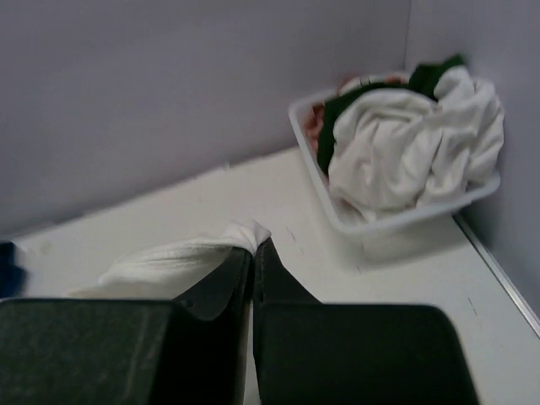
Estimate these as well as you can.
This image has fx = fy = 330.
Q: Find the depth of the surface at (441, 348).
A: 3.1cm
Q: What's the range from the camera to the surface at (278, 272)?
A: 9.9cm
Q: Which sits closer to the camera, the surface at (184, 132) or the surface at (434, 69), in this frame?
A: the surface at (434, 69)
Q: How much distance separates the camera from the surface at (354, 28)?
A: 60.6cm
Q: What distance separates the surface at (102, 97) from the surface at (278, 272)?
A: 63.9cm
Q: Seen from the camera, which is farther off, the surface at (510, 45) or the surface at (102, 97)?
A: the surface at (102, 97)
